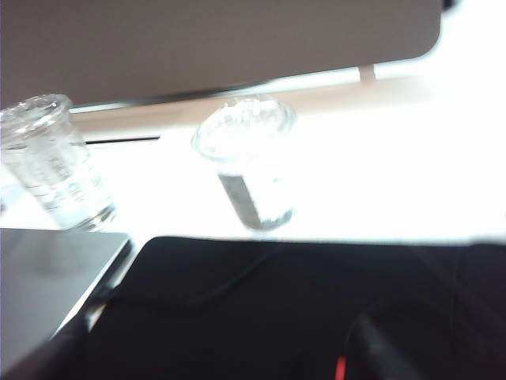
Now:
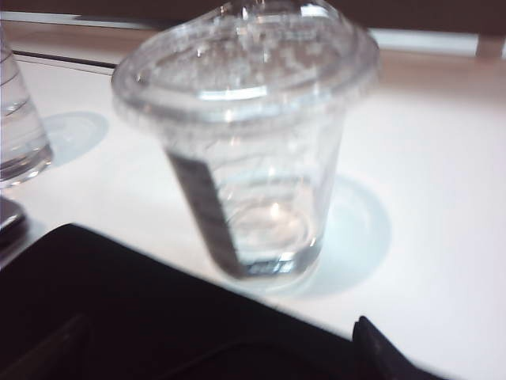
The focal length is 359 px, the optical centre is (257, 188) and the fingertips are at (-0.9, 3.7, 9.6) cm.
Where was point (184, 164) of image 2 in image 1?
[229, 178]
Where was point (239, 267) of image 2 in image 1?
[260, 223]
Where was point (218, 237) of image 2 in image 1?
[249, 210]
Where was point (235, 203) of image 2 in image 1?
[255, 191]
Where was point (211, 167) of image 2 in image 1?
[243, 176]
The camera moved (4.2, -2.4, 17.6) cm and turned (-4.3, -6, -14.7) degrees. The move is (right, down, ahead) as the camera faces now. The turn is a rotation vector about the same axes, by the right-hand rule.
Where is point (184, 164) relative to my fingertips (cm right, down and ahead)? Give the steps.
Same point in image 1: (229, 178)
Lens distortion: small
With the camera's turn undone = (229, 178) rotated by (4.3, 6, 14.7) degrees = (273, 149)
Shift in x = 273 - 184 = 89 px
Pixels from centre = 273 - 257 = 16 px
Depth = (focal length * move right - pixels from centre * move ahead) / shift = (359 * 4.2 - 16 * 17.6) / 89 = (1507.8 - 281.6) / 89 = 1226.2 / 89 = 13.8 cm
Right of the camera = (x - centre x) * depth / focal length = (184 - 257) * 13.8 / 359 = -2.8 cm
Down from the camera = (y - centre y) * depth / focal length = (164 - 188) * 13.8 / 359 = -0.9 cm
From the fingertips = (right, down, depth) - fingertips = (-2.8, -0.9, 13.8) - (-0.9, 3.7, 9.6) = (-1.9, -4.6, 4.2) cm
If I closed now, would that point be between the fingertips? no
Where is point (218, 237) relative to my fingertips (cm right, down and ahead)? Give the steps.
Same point in image 1: (249, 210)
Lens distortion: small
With the camera's turn undone = (249, 210) rotated by (4.3, 6, 14.7) degrees = (284, 185)
Shift in x = 284 - 218 = 66 px
Pixels from centre = 284 - 257 = 27 px
Depth = (focal length * move right - pixels from centre * move ahead) / shift = (359 * 4.2 - 27 * 17.6) / 66 = (1507.8 - 475.2) / 66 = 1032.6 / 66 = 15.6 cm
Right of the camera = (x - centre x) * depth / focal length = (218 - 257) * 15.6 / 359 = -1.7 cm
Down from the camera = (y - centre y) * depth / focal length = (237 - 188) * 15.6 / 359 = 2.1 cm
From the fingertips = (right, down, depth) - fingertips = (-1.7, 2.1, 15.6) - (-0.9, 3.7, 9.6) = (-0.8, -1.6, 6.0) cm
If I closed now, would that point be between the fingertips? no
